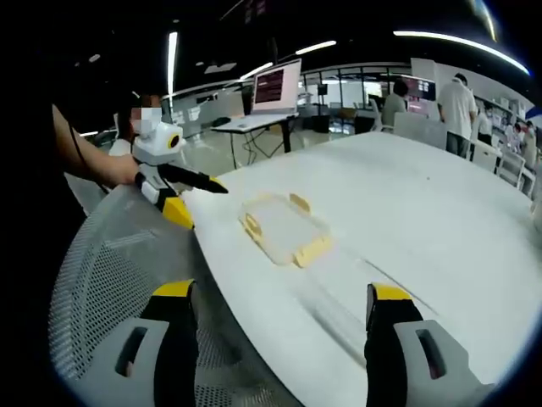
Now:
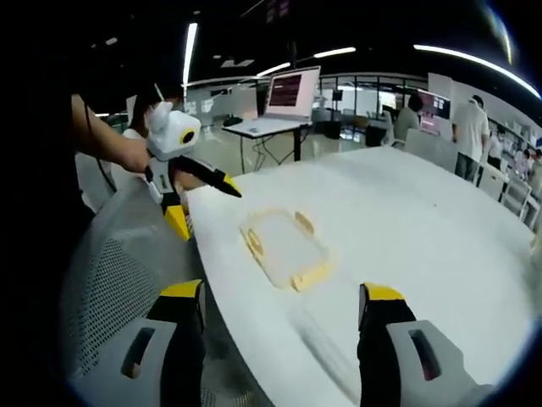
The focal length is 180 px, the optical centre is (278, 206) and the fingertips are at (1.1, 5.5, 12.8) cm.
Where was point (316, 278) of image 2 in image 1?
[316, 251]
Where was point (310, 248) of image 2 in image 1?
[308, 226]
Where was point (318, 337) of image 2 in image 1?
[329, 311]
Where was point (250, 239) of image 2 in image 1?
[247, 223]
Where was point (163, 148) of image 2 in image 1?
[153, 152]
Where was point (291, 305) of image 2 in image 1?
[295, 281]
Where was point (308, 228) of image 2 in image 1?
[304, 207]
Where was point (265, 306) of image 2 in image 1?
[269, 285]
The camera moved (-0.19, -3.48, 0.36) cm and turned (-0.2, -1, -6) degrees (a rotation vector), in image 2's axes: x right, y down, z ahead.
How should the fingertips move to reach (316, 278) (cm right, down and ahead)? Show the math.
Match in image 1: (316, 251)
Lens distortion: too large to triangulate
Depth by eye ≈ 24.8 cm
Right of the camera ≈ 5.6 cm
Down from the camera ≈ 10.7 cm
From the fingertips = (right, down, depth) - fingertips = (5.6, 10.7, 24.8) - (1.1, 5.5, 12.8) = (4.5, 5.2, 12.0) cm
Between the fingers? no
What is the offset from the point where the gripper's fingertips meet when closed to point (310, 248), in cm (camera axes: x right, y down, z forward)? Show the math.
Match in image 1: (308, 226)
Lens distortion: too large to triangulate
Depth by eye ≈ 30.3 cm
Right of the camera ≈ 5.6 cm
Down from the camera ≈ 7.4 cm
From the fingertips = (right, down, depth) - fingertips = (5.6, 7.4, 30.3) - (1.1, 5.5, 12.8) = (4.5, 1.9, 17.5) cm
Between the fingers? no
